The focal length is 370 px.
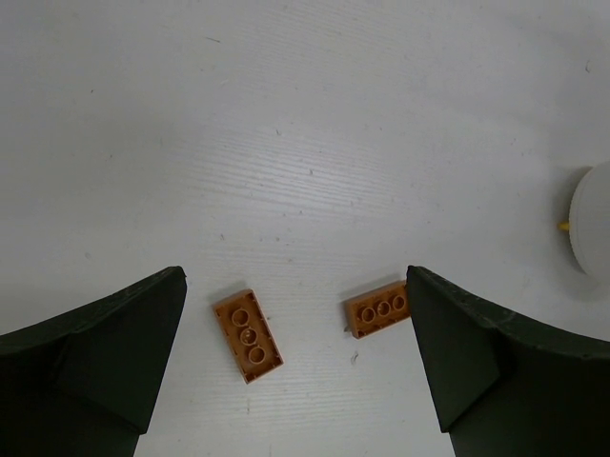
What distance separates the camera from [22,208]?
0.763 feet

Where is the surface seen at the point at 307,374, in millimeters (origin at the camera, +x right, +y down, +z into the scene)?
(0, 116, 306)

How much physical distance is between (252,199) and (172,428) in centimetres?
17.7

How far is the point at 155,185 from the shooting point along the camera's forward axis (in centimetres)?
26.2

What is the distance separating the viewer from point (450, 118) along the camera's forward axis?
14.21 inches

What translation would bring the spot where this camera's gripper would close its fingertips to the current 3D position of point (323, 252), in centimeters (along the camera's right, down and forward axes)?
(1.9, -0.1, 16.1)

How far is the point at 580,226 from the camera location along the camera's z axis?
390 millimetres

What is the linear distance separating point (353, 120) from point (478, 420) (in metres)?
0.273

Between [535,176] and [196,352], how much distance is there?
387mm

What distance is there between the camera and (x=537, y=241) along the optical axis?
407 millimetres

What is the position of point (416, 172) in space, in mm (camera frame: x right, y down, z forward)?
(102, -57, 346)

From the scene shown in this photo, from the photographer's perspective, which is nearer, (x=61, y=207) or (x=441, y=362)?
(x=441, y=362)

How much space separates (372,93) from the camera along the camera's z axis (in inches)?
12.90

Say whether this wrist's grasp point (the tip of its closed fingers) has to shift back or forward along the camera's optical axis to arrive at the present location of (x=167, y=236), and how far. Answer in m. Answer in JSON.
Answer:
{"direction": "forward", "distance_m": 0.116}

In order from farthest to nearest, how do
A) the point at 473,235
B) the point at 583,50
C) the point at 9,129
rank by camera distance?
the point at 583,50, the point at 473,235, the point at 9,129

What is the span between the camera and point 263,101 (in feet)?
0.955

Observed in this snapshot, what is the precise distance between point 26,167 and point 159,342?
185 millimetres

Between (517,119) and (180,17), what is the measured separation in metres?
0.343

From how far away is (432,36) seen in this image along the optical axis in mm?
353

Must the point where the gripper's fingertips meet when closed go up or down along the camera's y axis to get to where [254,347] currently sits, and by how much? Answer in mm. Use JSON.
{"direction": "down", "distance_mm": 69}

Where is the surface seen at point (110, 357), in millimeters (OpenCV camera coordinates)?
(-51, 32, 95)

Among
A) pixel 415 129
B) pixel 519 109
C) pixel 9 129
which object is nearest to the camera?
pixel 9 129

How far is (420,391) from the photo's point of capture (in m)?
0.349

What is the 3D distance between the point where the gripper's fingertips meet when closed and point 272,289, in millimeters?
149

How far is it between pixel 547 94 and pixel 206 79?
373 millimetres

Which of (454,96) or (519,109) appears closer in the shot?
(454,96)

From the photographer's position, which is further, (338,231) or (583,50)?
(583,50)
